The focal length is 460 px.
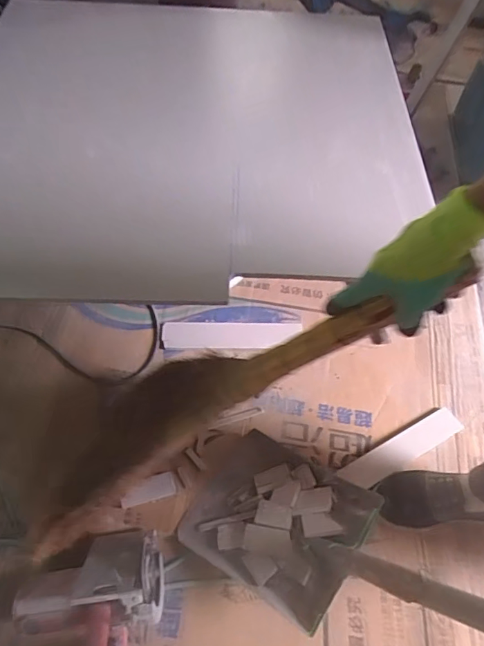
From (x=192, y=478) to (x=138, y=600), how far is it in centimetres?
23.4

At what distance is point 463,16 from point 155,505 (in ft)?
4.158

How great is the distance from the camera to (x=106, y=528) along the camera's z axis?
0.746 m

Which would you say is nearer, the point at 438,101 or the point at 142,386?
the point at 142,386

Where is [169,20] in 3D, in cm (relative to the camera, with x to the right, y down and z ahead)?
(-14.0, -57.7, 89.2)

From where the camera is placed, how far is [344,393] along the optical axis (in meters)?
0.910

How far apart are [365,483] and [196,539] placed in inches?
11.99

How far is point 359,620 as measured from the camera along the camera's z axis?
706 millimetres

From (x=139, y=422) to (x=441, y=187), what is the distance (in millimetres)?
988

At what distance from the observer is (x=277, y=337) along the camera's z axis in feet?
3.152

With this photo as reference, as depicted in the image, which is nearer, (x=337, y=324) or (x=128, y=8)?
(x=337, y=324)

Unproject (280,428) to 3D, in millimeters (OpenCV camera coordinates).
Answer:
(72, 201, 868)

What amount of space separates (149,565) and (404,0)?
6.702 ft

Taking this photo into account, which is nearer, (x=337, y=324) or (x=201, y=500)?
(x=337, y=324)

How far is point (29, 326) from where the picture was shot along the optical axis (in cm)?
94.4

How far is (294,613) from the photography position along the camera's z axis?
0.639 meters

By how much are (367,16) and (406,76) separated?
1.671 feet

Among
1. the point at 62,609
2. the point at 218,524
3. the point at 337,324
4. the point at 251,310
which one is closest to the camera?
the point at 337,324

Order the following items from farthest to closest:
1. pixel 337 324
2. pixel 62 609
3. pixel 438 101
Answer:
pixel 438 101
pixel 62 609
pixel 337 324

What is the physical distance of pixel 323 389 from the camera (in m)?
0.909

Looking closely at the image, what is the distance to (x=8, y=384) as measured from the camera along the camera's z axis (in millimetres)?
876

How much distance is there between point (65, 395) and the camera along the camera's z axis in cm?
88.3

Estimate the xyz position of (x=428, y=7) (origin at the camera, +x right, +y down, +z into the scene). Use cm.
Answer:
(63.7, -107.9, 162.2)
